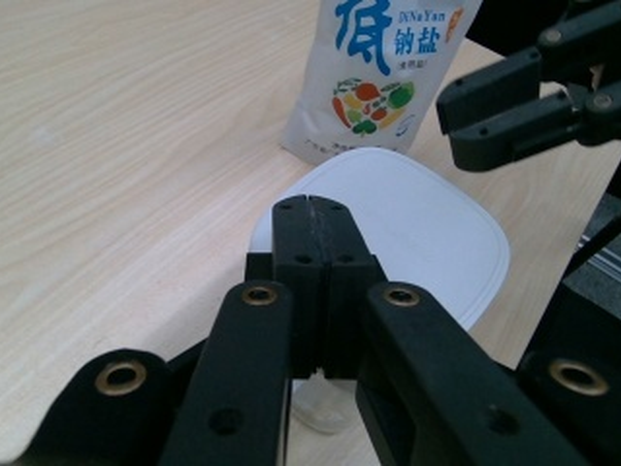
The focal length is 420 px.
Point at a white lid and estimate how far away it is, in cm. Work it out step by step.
Location: (420, 228)
Edges: (326, 163), (497, 287)
Apparent size = √((497 - 326)² + (287 - 163)²) = 211 px
Real size ≈ 7.3 cm
Depth = focal length · real size / apparent size = 420 · 7.3 / 211 = 14.5 cm
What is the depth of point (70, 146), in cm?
30.6
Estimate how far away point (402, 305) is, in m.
0.075
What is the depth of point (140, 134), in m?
0.321
